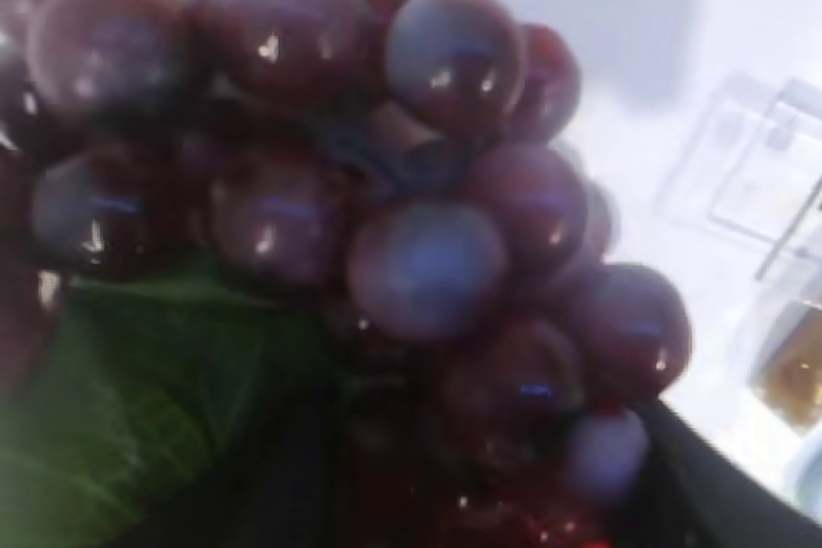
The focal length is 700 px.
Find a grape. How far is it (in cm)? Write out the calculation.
Position in the image: (428, 264)
Opposite edges: (348, 272), (505, 272)
Apparent span = 505 − 348 = 157 px
Physical span ≈ 1.9 cm
Depth = focal length × physical span / apparent span = 700 × 1.9 / 157 = 8.5 cm
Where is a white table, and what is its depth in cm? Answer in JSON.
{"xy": [657, 9], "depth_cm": 12.1}
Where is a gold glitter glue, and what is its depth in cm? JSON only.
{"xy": [814, 364], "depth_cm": 14.9}
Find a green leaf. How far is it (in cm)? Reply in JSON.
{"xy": [129, 421], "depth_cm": 9.2}
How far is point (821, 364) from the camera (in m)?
0.148
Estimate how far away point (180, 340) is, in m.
0.096
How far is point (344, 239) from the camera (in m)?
0.086
